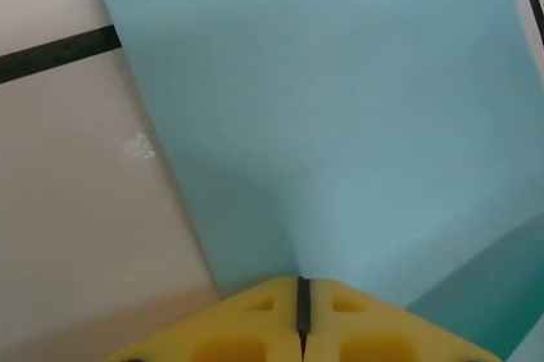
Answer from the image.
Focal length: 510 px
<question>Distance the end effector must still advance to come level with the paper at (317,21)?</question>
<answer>3.4 centimetres</answer>
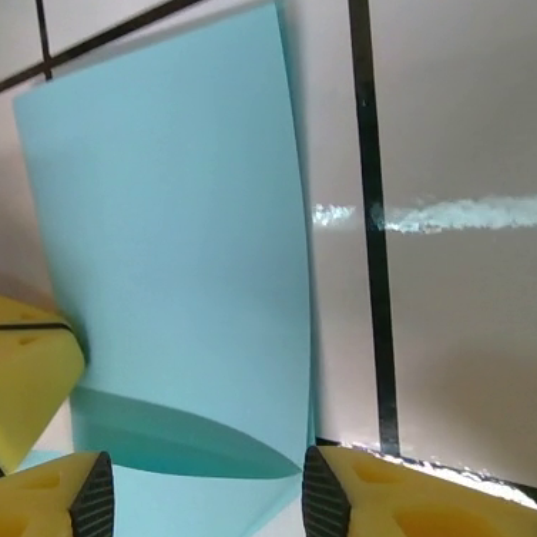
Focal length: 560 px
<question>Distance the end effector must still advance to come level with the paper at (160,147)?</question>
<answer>7.2 centimetres</answer>
